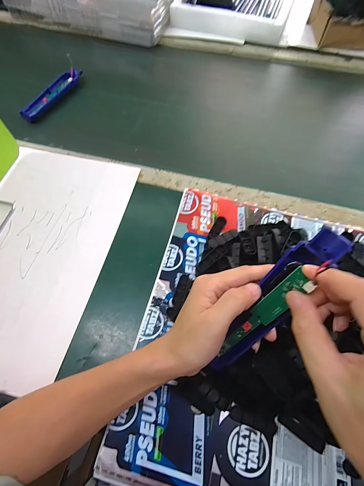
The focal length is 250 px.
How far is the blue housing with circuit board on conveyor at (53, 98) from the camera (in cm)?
54.3
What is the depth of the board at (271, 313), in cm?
23.3
